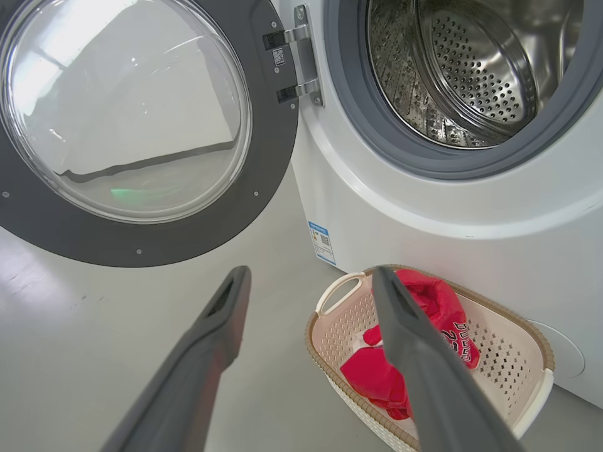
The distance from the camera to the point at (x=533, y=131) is 0.323 m.
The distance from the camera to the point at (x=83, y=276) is 1.076 m.
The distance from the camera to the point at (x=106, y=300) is 0.921 m.
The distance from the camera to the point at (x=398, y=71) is 0.722 m.
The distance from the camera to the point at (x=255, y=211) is 0.557 m.
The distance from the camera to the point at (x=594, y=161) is 0.295 m.
